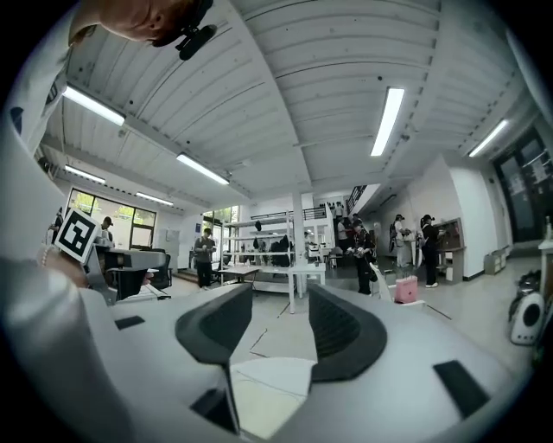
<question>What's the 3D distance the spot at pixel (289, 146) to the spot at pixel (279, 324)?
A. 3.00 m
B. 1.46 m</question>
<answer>A</answer>
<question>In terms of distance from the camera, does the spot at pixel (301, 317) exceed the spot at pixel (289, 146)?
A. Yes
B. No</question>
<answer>B</answer>
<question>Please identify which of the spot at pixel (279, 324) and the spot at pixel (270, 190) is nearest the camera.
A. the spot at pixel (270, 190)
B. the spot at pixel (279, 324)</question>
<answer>B</answer>
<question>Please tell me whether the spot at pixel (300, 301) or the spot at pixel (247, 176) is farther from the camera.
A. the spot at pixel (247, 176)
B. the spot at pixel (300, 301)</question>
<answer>A</answer>
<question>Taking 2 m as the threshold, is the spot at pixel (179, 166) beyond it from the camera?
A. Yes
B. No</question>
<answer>A</answer>
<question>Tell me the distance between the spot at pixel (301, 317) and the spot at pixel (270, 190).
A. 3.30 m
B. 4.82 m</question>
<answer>A</answer>
